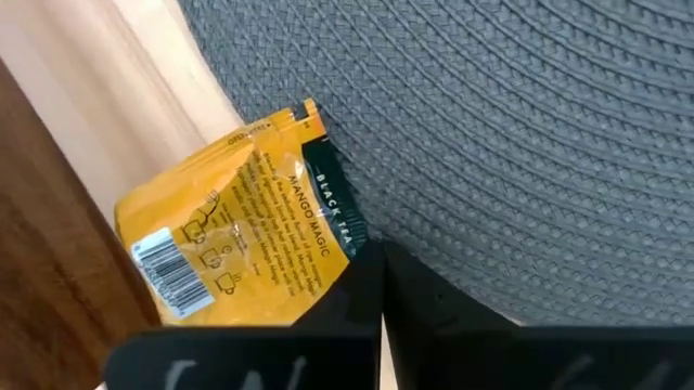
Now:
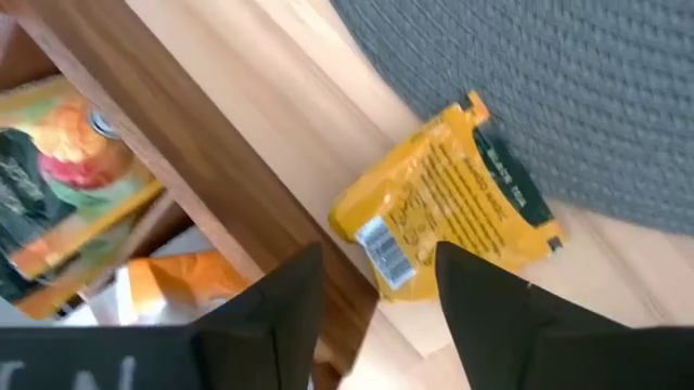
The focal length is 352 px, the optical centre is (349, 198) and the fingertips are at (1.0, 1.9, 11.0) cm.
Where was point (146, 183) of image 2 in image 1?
out of view
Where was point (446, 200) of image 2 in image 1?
[262, 221]
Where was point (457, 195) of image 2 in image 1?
[277, 217]
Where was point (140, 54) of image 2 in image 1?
out of view
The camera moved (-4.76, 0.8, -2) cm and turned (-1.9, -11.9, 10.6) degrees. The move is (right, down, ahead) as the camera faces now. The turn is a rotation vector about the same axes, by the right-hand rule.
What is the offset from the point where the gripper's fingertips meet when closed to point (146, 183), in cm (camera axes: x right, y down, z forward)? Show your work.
Same point in image 1: out of view, so can't triangulate
Estimated depth ≈ 13.1 cm
Right of the camera = (x - centre x) × depth / focal length = (146 - 349) × 13.1 / 352 = -7.6 cm
Down from the camera = (y - centre y) × depth / focal length = (183 - 198) × 13.1 / 352 = -0.6 cm
From the fingertips = (right, down, depth) - fingertips = (-7.6, -0.6, 13.1) - (1.0, 1.9, 11.0) = (-8.6, -2.5, 2.1) cm
Would closing now pinch that exact spot? no
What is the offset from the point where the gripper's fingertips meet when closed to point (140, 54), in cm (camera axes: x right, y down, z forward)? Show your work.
Same point in image 1: out of view, so can't triangulate
Estimated depth ≈ 14.0 cm
Right of the camera = (x - centre x) × depth / focal length = (140 - 349) × 14.0 / 352 = -8.3 cm
Down from the camera = (y - centre y) × depth / focal length = (54 - 198) × 14.0 / 352 = -5.7 cm
From the fingertips = (right, down, depth) - fingertips = (-8.3, -5.7, 14.0) - (1.0, 1.9, 11.0) = (-9.3, -7.6, 3.0) cm
Would closing now pinch that exact spot? no
